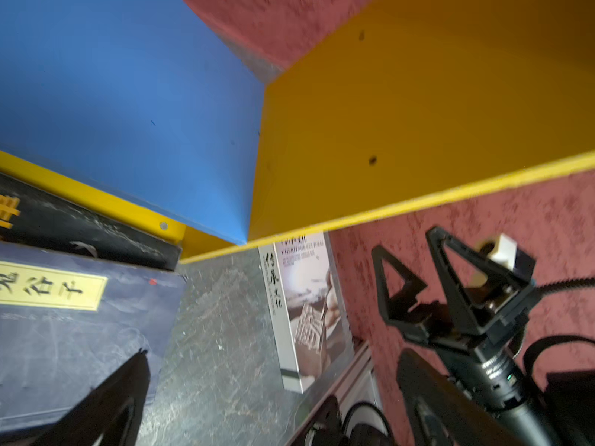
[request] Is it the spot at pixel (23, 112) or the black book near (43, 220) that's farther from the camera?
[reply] black book near (43, 220)
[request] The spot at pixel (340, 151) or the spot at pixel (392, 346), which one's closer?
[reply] spot at pixel (340, 151)
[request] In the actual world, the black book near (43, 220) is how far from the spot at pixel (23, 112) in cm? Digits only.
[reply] 12.6
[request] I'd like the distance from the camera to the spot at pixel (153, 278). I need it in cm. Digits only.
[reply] 24.6
